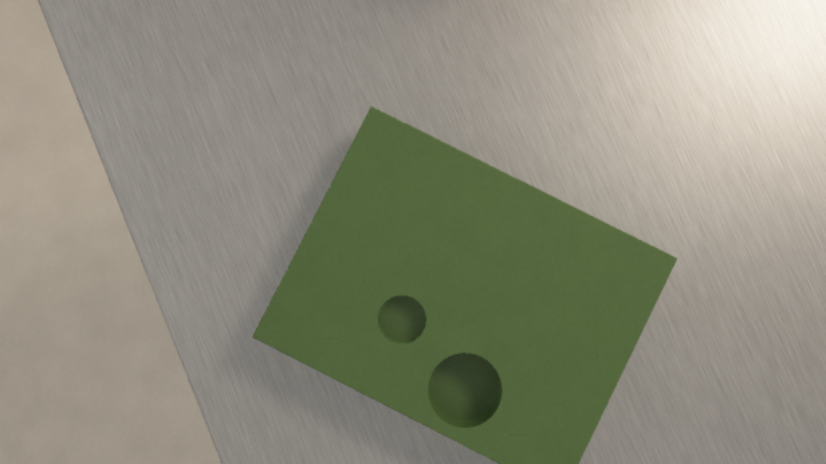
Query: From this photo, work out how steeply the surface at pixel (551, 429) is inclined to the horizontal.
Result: ~0°
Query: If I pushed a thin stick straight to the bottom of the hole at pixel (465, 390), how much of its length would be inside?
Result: ~1.5 cm
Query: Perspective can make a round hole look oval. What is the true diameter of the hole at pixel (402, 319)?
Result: ~2.3 cm
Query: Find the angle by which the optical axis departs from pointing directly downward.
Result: ~5°
